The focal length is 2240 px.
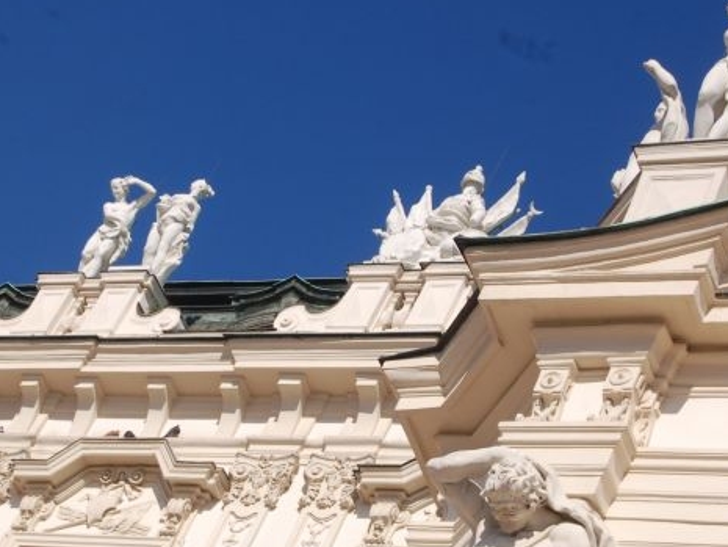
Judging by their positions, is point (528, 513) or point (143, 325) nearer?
point (528, 513)

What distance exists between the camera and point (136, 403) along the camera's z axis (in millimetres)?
22654

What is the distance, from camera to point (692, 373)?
14127mm

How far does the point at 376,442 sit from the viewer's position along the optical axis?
69.7ft

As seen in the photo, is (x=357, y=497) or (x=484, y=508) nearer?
(x=484, y=508)

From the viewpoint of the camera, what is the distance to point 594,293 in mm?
14099

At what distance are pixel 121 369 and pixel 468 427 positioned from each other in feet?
26.5

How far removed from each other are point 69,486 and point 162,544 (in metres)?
1.38

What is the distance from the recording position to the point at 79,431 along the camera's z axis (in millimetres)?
22508

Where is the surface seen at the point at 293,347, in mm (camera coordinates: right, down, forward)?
(-691, 722, 21936)

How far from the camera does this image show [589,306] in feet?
46.6

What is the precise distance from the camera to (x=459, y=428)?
49.6 feet

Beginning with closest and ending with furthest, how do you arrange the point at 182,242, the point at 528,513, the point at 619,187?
1. the point at 528,513
2. the point at 619,187
3. the point at 182,242

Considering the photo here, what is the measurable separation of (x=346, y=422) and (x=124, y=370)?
96.4 inches

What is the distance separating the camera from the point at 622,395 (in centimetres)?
1382

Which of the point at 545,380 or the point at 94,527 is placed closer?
the point at 545,380

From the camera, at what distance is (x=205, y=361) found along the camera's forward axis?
22.3 metres

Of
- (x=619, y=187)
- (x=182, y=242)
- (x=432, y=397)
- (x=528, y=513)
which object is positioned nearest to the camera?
(x=528, y=513)

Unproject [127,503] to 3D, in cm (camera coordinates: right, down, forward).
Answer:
(-228, 222, 2157)

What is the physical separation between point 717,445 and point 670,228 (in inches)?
57.0

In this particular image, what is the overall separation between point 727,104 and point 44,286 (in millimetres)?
10259

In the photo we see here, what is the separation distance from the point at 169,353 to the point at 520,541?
10.3 metres

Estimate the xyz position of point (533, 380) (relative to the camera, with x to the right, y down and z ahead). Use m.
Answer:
(1.10, 0.69, 14.51)
